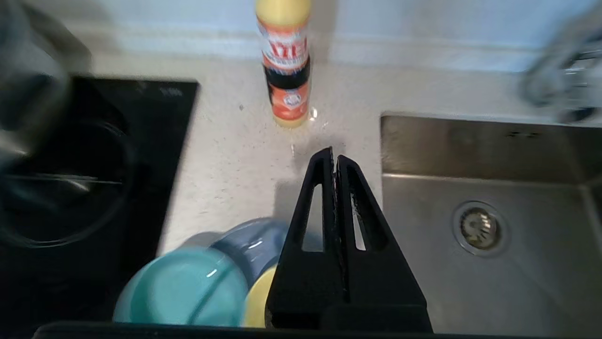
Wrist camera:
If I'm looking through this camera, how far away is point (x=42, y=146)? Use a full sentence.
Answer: Point (x=42, y=146) has a depth from the camera of 41.1 centimetres.
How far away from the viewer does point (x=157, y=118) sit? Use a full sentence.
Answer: Point (x=157, y=118) sits 43.2 centimetres from the camera.
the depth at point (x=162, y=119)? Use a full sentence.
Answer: The distance from the camera to point (x=162, y=119) is 43.1 centimetres.
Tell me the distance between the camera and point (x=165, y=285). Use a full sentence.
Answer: The camera's distance to point (x=165, y=285) comes out to 32.0 centimetres.
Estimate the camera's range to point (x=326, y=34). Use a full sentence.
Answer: The scene depth at point (x=326, y=34) is 46.5 centimetres.
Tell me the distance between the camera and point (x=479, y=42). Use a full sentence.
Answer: The depth of point (x=479, y=42) is 45.4 centimetres.
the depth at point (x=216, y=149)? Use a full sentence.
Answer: Point (x=216, y=149) sits 41.6 centimetres from the camera.
